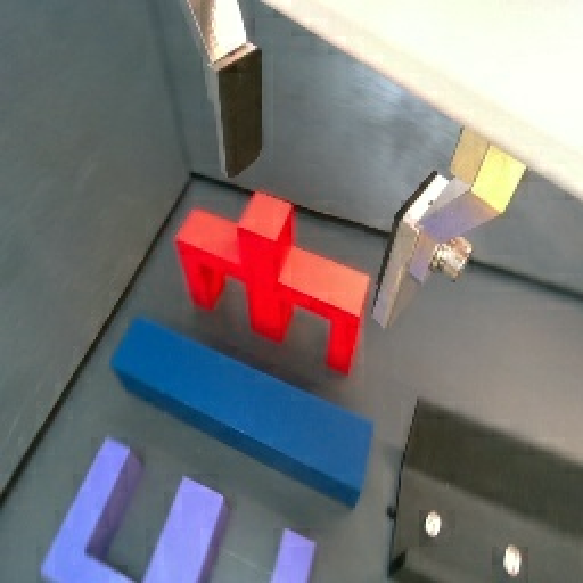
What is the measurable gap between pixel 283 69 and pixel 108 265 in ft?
0.78

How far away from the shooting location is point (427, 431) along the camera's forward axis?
0.25 metres

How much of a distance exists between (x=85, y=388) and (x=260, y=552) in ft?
0.60

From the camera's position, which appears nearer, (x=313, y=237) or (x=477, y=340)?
(x=477, y=340)

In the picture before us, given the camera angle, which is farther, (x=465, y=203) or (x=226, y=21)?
(x=226, y=21)

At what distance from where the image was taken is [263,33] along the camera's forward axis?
389mm

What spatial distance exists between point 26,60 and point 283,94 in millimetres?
239

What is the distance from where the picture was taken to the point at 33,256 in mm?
294

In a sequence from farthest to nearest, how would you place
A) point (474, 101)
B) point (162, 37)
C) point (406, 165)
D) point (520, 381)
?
point (162, 37) → point (406, 165) → point (520, 381) → point (474, 101)

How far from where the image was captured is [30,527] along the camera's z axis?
0.26 metres

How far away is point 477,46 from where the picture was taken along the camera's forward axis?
0.06 metres

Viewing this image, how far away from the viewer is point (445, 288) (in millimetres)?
346

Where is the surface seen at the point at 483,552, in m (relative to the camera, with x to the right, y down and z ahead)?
(0.134, 0.130, 0.236)

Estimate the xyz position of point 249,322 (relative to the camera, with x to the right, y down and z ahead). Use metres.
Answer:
(-0.033, 0.020, 0.334)

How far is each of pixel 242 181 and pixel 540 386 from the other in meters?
0.33

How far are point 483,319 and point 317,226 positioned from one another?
176 mm

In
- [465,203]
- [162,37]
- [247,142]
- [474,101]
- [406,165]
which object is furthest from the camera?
[162,37]

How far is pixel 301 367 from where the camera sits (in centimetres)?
31.1

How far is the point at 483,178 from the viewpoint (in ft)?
0.31

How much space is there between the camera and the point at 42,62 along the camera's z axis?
32.1cm

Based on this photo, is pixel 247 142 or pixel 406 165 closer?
pixel 247 142

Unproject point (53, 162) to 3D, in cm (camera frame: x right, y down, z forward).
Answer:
(-20.7, -8.8, 31.6)

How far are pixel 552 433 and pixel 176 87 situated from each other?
454mm
